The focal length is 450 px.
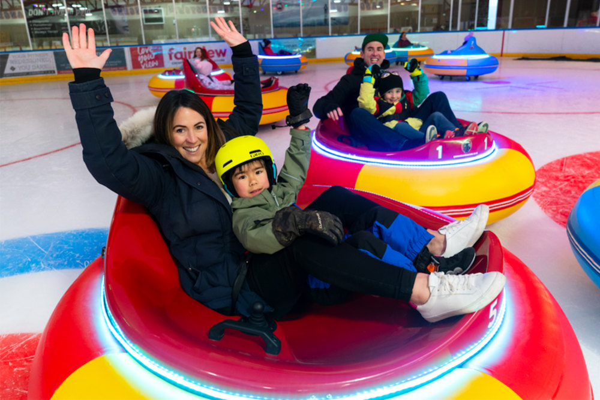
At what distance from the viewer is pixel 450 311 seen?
1.01 metres

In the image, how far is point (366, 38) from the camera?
8.77 ft

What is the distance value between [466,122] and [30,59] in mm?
10081

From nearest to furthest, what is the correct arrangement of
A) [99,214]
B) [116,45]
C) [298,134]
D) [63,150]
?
[298,134] → [99,214] → [63,150] → [116,45]

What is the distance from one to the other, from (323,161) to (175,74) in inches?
182

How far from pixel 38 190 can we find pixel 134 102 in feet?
11.8

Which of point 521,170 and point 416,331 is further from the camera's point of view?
point 521,170

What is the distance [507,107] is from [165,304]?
5049 millimetres

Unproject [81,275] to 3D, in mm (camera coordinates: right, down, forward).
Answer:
(-667, 231, 1387)

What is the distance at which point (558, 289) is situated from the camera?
1.77 m

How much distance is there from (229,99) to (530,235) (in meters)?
3.15

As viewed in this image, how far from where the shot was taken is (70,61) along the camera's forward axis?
110 cm

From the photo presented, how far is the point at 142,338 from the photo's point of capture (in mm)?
928

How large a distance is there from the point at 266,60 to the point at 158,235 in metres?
8.62

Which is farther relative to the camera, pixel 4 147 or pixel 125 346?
pixel 4 147

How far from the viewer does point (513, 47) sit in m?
11.2

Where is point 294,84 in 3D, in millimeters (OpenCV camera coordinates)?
(-87, -1975, 7738)

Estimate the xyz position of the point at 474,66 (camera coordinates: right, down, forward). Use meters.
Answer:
(2.82, -2.16, 7.32)

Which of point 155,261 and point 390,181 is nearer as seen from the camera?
point 155,261

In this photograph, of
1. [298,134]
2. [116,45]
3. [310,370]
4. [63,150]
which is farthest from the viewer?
[116,45]

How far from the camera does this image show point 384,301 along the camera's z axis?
4.27 feet

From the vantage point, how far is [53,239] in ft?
7.59

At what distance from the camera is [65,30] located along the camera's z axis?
11.0 metres
